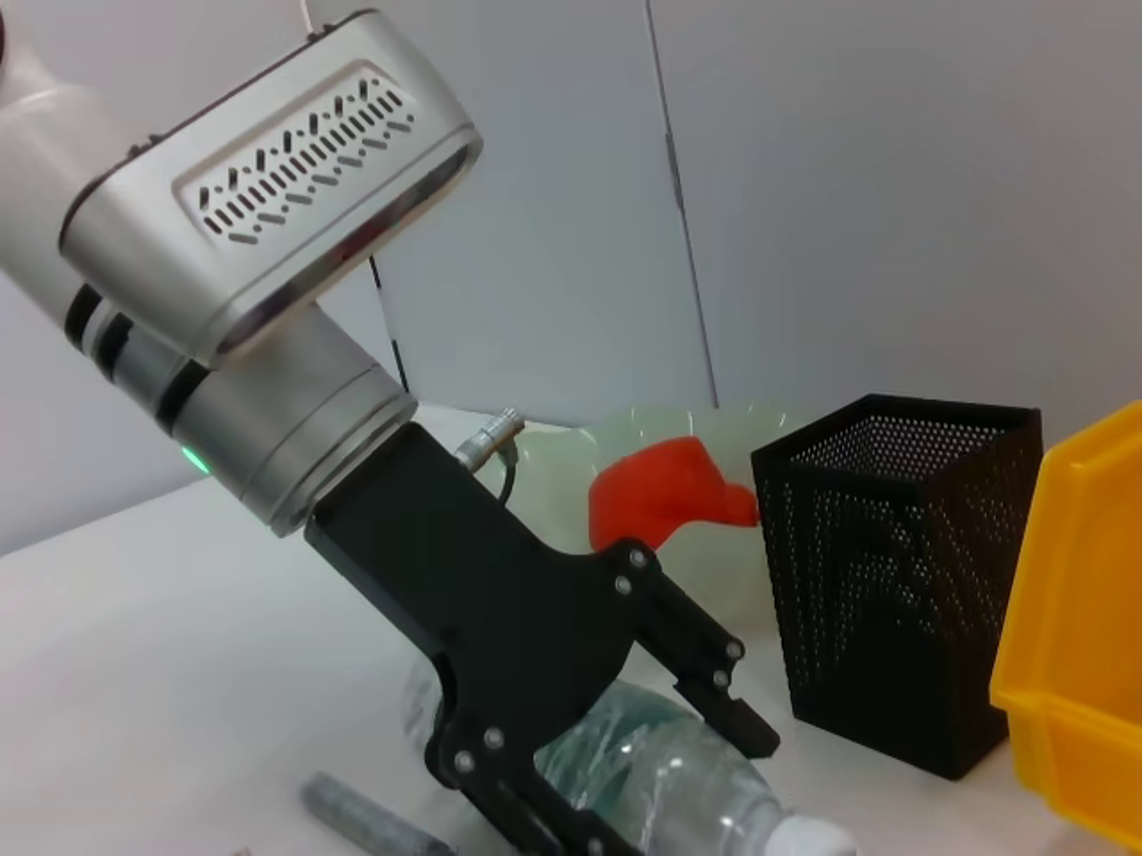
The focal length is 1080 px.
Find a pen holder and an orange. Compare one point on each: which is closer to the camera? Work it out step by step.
Pen holder: at (893, 571), depth ≈ 35.3 cm
Orange: at (664, 494), depth ≈ 54.0 cm
Depths: 35.3 < 54.0
Answer: pen holder
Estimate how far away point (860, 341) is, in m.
0.612
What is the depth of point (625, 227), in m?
0.727
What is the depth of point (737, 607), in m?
0.501
